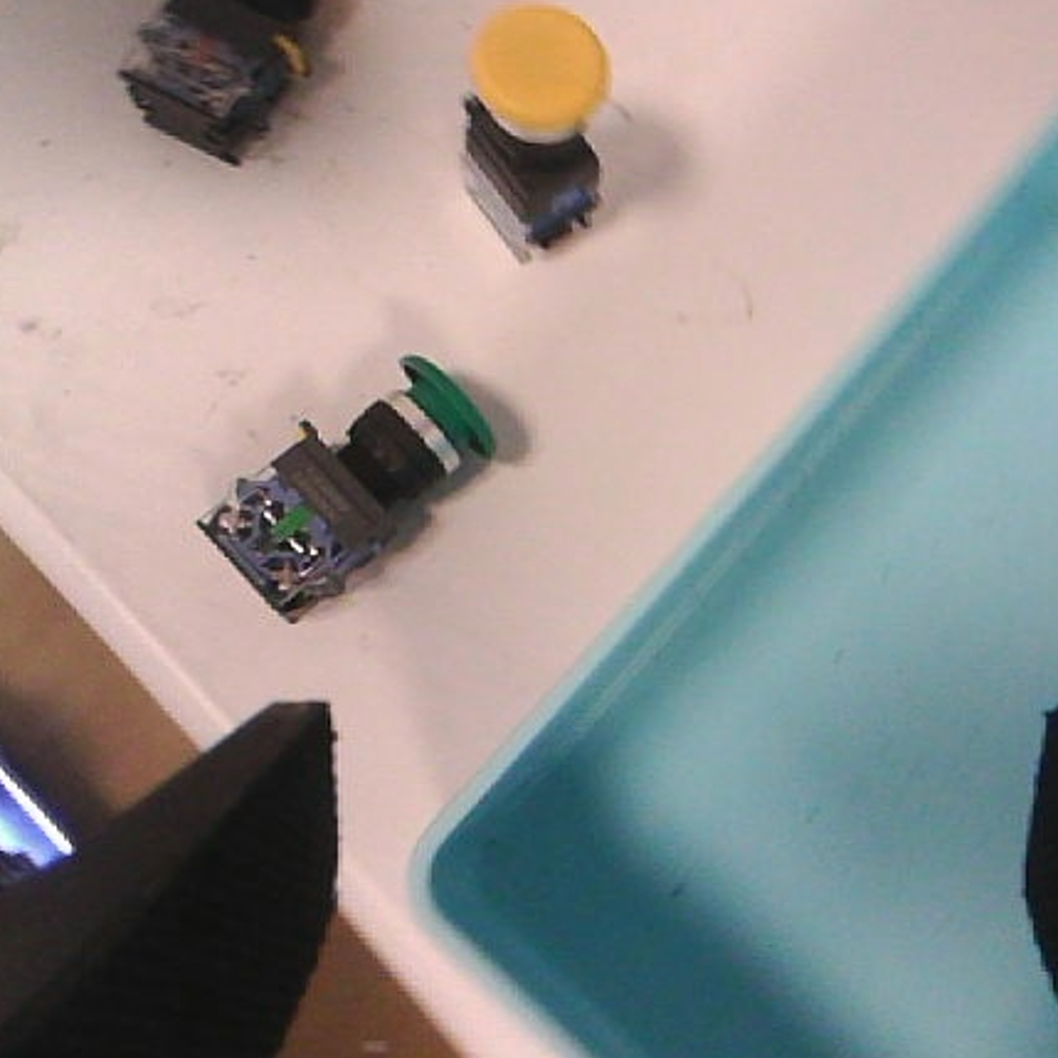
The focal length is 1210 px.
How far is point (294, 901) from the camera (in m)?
0.105
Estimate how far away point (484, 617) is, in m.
0.348
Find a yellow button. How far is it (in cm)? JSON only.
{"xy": [541, 70], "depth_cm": 32.4}
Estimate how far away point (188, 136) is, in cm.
36.7
